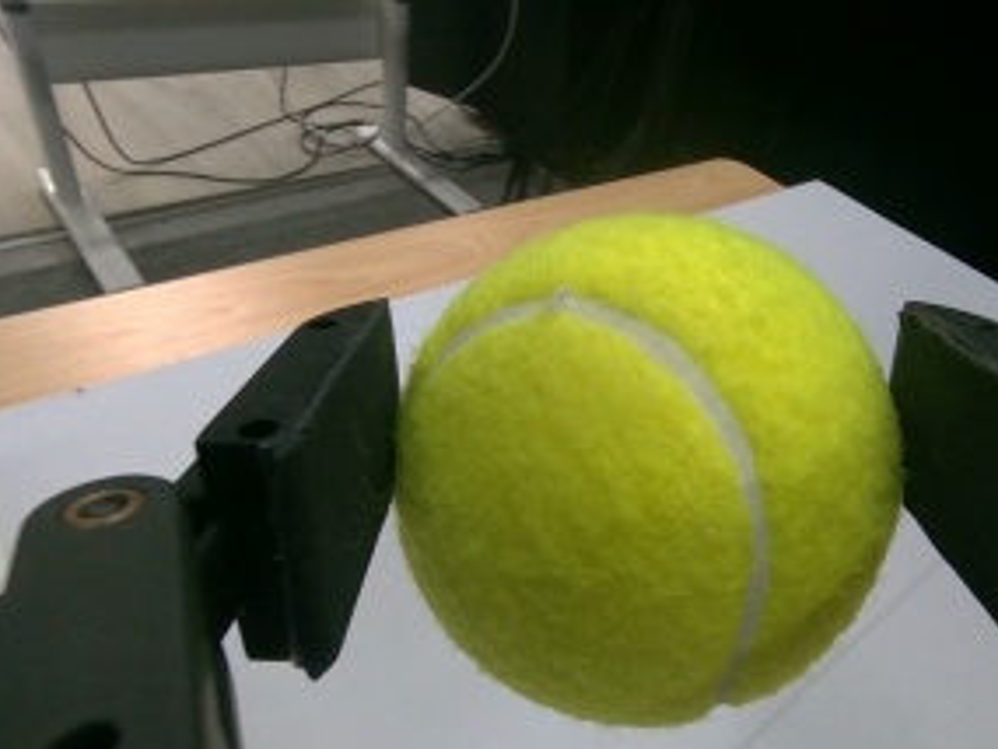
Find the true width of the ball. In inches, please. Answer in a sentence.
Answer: I'd say 2.6 inches.
